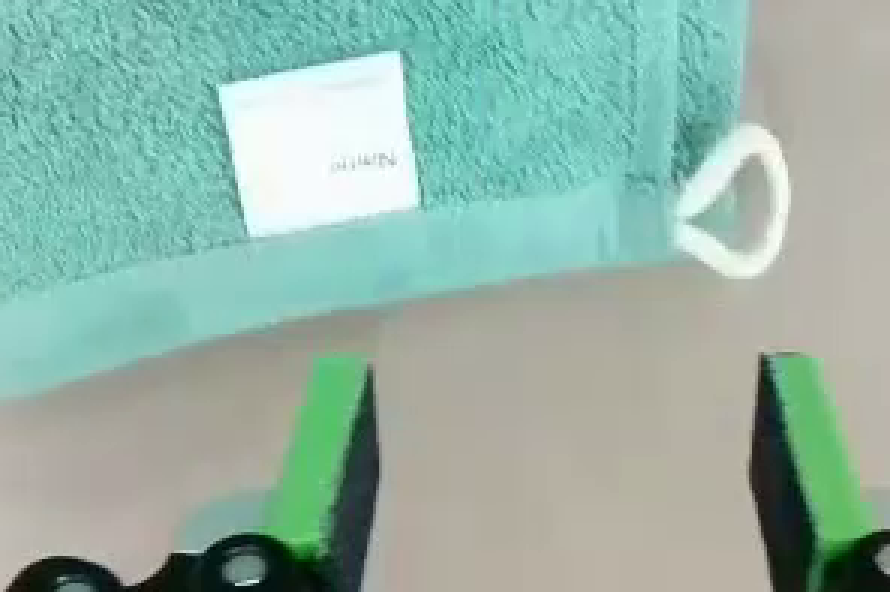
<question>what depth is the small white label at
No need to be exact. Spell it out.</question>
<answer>Eight inches.</answer>
